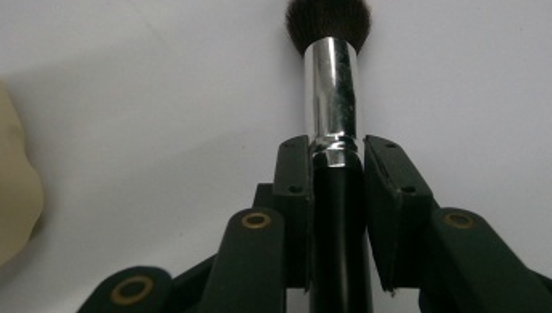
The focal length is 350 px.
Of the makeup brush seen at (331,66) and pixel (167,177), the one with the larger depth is pixel (167,177).
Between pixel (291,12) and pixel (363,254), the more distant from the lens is pixel (291,12).
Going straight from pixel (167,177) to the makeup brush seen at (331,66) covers 74 mm.
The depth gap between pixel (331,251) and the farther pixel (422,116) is 59 mm.
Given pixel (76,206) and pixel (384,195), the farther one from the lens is pixel (76,206).
